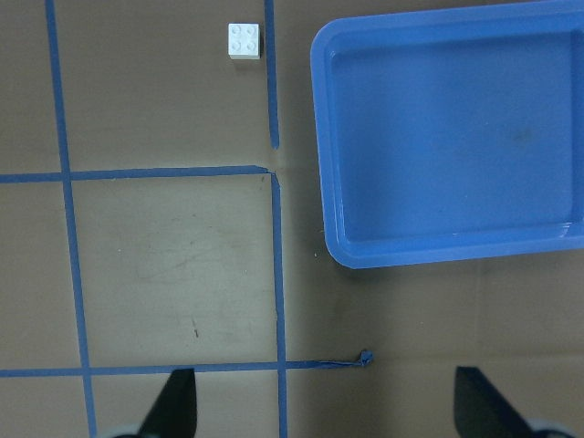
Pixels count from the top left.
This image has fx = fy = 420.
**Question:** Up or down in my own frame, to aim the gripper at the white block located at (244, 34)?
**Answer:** Up.

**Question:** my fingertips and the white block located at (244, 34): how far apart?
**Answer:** Roughly 391 millimeters.

